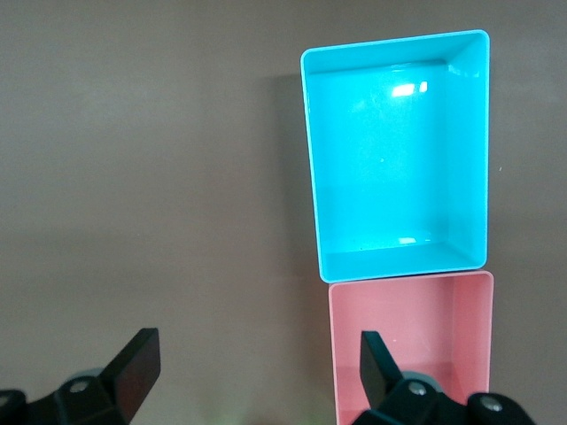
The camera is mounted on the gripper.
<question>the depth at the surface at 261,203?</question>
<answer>22.9 inches</answer>
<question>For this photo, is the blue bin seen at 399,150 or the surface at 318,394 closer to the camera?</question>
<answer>The blue bin seen at 399,150</answer>
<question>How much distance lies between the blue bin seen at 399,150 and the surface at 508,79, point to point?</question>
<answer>7.9 inches</answer>
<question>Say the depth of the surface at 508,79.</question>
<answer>21.1 inches</answer>
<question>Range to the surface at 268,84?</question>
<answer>21.5 inches</answer>
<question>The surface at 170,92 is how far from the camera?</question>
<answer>21.7 inches</answer>
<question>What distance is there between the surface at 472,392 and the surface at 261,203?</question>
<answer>18.8 inches</answer>
